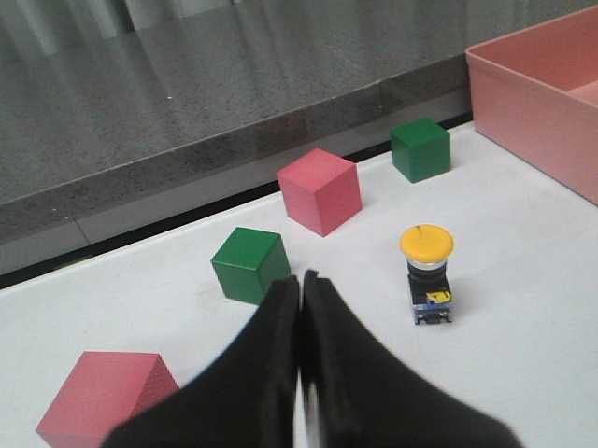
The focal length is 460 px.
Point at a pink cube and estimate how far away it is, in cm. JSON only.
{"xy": [319, 184], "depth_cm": 44.9}
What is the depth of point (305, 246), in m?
0.469
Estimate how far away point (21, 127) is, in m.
0.636
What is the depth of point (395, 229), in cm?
46.5
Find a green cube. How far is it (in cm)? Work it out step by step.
Location: (249, 260)
Endpoints: (223, 290), (280, 234)
Span in pixels = sqrt((280 - 223)^2 + (290 - 234)^2) = 80 px
True span: about 7.4 cm
Depth = focal length * true span / span in pixels = 460 * 7.4 / 80 = 42.5 cm
